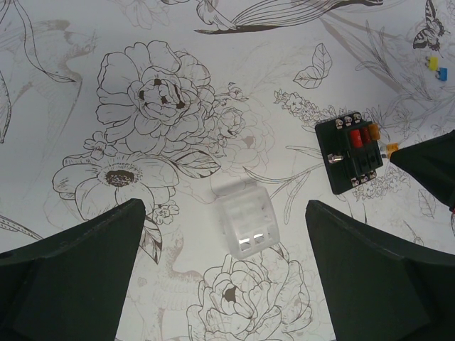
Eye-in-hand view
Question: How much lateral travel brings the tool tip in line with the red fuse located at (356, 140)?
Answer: Close to 15.0 centimeters right.

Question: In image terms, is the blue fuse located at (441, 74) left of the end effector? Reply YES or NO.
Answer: NO.

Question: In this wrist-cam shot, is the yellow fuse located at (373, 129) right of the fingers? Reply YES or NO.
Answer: YES.

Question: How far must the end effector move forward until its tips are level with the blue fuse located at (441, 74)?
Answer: I'd say 28.9 centimeters.

